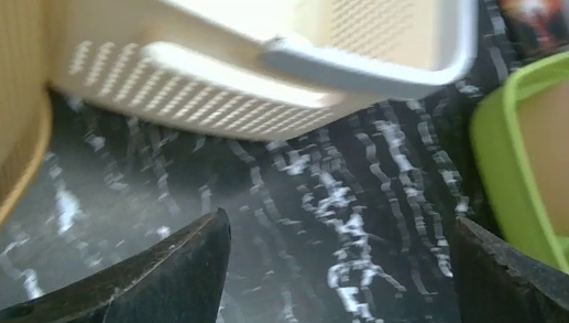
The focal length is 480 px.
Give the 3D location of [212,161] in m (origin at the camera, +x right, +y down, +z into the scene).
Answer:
(-0.059, 0.000, 0.412)

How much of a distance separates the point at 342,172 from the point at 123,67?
24.5 cm

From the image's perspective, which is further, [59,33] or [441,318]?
[441,318]

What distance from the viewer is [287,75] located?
0.853 feet

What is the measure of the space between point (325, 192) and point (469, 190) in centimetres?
21.0

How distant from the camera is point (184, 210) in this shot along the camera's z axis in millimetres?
392

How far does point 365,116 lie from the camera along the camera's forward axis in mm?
503

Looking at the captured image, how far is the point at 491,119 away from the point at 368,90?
0.318 metres

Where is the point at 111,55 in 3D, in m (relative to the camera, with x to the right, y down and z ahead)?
(-0.096, -0.060, 0.282)

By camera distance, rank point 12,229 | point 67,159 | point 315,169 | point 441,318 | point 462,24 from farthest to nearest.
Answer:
point 441,318, point 315,169, point 67,159, point 12,229, point 462,24

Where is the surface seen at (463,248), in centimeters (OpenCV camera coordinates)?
(4.9, 2.4, 12.4)

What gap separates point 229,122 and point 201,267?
0.805 feet

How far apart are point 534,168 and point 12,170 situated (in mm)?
531

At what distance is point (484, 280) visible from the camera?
10.5cm

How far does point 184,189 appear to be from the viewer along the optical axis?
0.396 m

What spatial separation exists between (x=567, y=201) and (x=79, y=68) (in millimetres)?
519

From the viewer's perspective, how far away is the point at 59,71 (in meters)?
0.325

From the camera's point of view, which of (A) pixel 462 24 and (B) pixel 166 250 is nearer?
(B) pixel 166 250

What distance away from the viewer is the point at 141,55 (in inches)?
10.64

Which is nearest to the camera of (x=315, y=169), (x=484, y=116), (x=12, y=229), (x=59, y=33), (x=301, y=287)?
(x=59, y=33)

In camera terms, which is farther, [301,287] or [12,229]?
[301,287]

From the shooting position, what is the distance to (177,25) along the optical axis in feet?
0.758

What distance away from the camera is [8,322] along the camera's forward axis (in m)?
0.074
